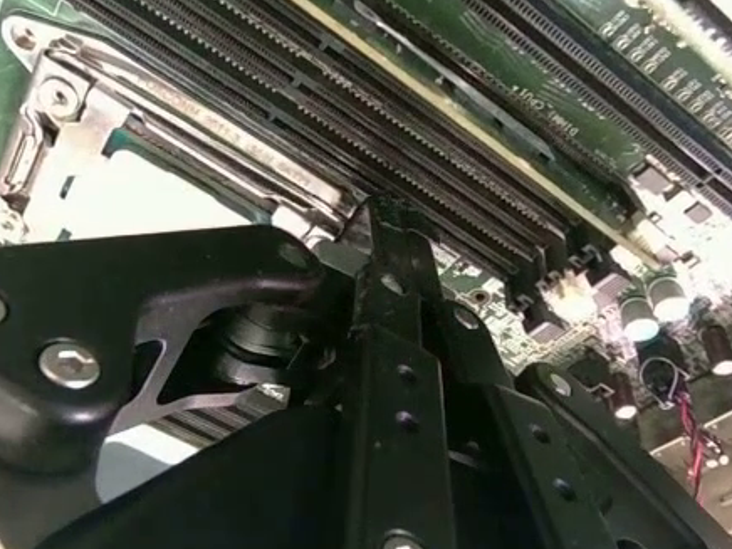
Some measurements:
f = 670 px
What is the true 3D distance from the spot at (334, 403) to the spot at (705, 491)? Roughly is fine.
around 0.15 m

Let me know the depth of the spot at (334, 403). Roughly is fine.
around 0.09 m

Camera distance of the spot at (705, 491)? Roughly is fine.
around 0.19 m

